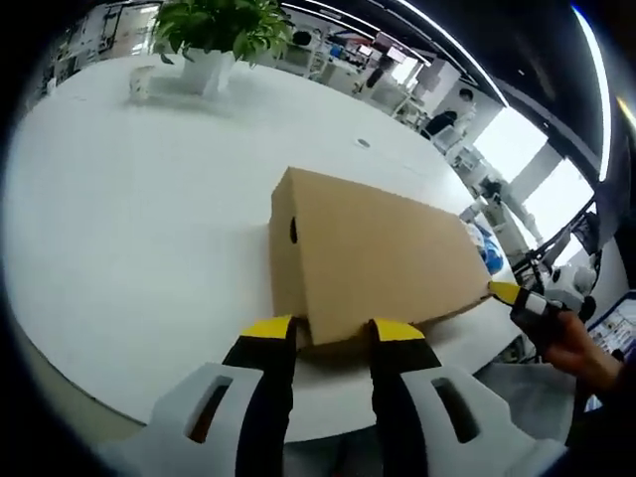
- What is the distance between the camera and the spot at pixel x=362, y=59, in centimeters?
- That's 398.8 cm.
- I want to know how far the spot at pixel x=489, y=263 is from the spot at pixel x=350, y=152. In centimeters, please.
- Best guess: 44.9 cm.
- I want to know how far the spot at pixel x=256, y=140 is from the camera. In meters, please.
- It's 0.344 m away.
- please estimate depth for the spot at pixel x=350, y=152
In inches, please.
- It's 18.4 in away.
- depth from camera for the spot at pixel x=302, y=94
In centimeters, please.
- Looks like 62.5 cm.
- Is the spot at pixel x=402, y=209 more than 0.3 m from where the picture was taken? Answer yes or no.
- no
